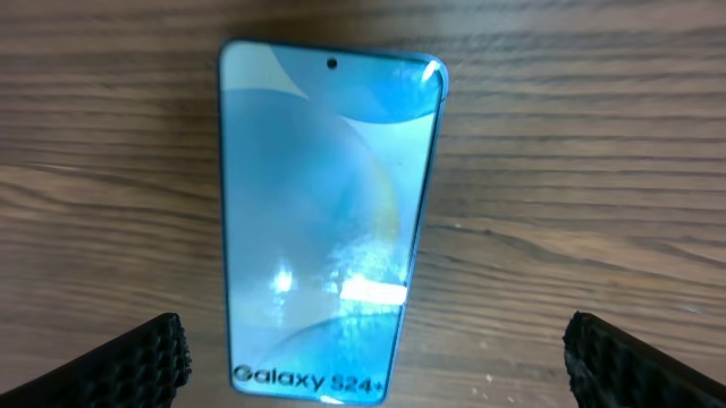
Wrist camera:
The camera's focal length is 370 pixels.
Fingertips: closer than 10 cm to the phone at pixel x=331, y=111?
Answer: Yep
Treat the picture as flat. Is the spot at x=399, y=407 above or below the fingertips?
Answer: Below
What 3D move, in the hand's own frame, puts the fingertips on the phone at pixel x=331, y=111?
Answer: Left by 1.0 cm / up by 4.6 cm / forward by 5.3 cm
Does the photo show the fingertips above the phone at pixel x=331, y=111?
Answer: Nope
